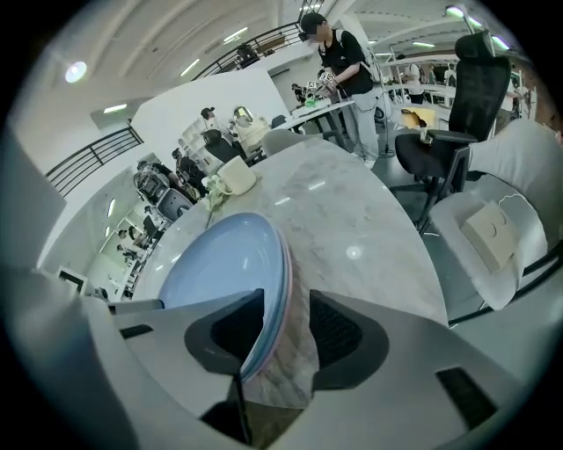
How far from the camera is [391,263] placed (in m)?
0.10

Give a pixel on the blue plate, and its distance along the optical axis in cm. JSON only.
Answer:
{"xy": [220, 263], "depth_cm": 17.1}

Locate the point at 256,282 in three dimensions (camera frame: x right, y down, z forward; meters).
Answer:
(-0.030, 0.063, 0.136)

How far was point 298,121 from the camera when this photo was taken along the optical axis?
0.83 m

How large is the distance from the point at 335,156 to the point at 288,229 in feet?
0.71

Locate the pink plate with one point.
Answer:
(288,263)

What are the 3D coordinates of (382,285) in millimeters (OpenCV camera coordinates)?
(88, 53, 96)

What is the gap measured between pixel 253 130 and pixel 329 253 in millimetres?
3561

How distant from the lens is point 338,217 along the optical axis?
167 millimetres

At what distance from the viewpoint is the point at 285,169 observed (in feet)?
1.15

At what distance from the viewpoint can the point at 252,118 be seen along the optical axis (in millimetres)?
2646

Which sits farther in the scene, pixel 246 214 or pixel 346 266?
pixel 246 214

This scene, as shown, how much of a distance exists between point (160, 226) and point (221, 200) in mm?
4166

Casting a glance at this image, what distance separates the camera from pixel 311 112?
2.981ft

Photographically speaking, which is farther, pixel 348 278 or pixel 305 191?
pixel 305 191

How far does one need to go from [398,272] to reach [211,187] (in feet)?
1.80

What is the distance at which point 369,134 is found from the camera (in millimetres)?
1057

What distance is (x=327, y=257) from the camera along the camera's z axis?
14.0 cm
